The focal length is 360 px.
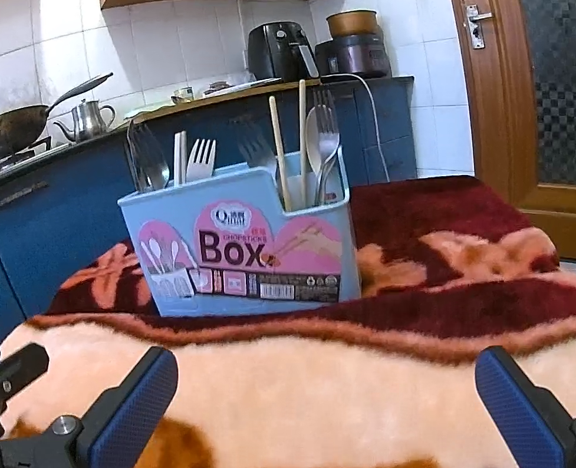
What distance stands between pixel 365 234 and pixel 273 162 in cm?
13.8

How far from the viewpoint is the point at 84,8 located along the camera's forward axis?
99.8 cm

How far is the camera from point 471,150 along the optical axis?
138.3 cm

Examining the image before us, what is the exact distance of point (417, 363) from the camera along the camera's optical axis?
0.188 metres

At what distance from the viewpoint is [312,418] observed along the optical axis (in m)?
0.170

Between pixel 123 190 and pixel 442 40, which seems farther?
pixel 442 40

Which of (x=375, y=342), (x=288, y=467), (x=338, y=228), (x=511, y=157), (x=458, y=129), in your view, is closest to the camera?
(x=288, y=467)

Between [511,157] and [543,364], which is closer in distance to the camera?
[543,364]

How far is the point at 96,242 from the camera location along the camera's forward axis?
0.759 metres

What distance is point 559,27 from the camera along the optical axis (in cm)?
86.0

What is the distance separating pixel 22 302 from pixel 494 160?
1599 millimetres

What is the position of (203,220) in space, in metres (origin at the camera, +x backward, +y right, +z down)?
(-0.267, -0.064, -0.010)

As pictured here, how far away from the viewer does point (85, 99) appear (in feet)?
3.410

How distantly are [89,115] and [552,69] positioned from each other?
5.337ft

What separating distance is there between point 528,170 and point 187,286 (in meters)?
1.366

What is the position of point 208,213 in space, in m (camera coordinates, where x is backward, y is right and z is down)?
(-0.264, -0.059, -0.016)

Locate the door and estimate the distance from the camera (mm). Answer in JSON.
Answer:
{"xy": [539, 43], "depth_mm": 939}

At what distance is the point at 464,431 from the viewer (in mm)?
136
